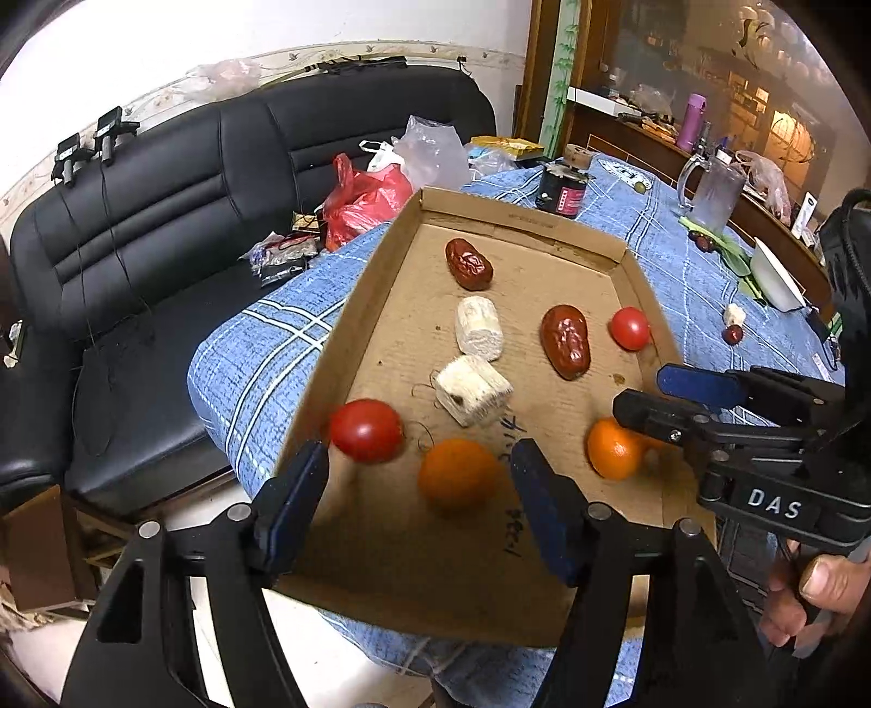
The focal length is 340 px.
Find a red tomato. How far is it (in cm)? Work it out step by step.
Position in the image: (366, 431)
Opposite edges: (329, 431), (403, 431)
Size in the image = 403 - 329 = 74 px
True size ≈ 3.2 cm
Distance = focal length × true size / size in the image = 340 × 3.2 / 74 = 14.7 cm
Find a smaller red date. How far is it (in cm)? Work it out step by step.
Position in the image: (468, 263)
Opposite edges: (454, 280), (480, 253)
Size in the image = √((480 - 454)² + (280 - 253)²) = 37 px
True size ≈ 2.6 cm
Distance = focal length × true size / size in the image = 340 × 2.6 / 37 = 23.9 cm
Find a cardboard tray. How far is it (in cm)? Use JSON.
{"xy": [381, 261], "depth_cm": 20.9}
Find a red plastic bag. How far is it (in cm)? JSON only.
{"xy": [362, 198], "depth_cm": 69.8}
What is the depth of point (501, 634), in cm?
9.2
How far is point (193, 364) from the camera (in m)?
0.209
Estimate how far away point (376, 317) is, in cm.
20.9
